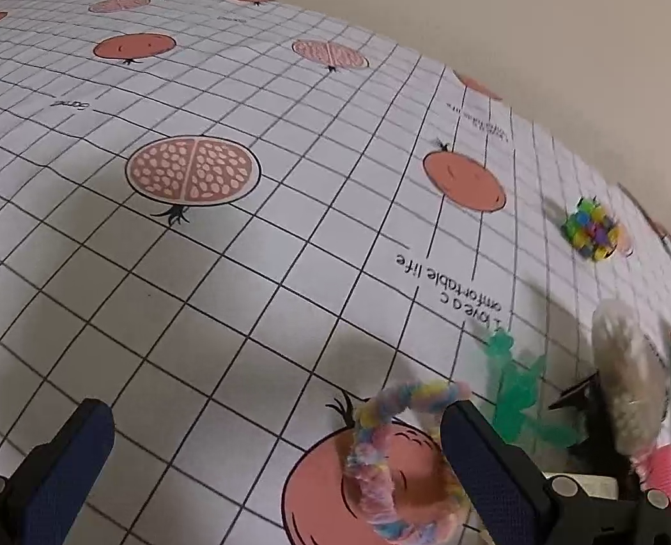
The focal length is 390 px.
(1) How much distance separates the camera from the bench seen at 148,299? No need to be exact.
Solution: 15cm
(2) How much distance separates the camera from the green rubbery toy seen at 517,396? No need to be exact.
Solution: 16cm
(3) How much distance separates the camera from the point at 381,456? No need to be exact.
Solution: 13cm
(4) How much distance separates the camera from the point at 457,107? No need to be exact.
Solution: 34cm
(5) How much distance separates the camera from the point at 185,335? No need to be exact.
Solution: 14cm
(6) How much distance separates the camera from the point at 15,395? No need to be exact.
Solution: 11cm
(7) Taking depth into account, what's the distance between the bench seen at 148,299 and the green rubbery toy seen at 517,396? No need to be exact.
Solution: 17cm
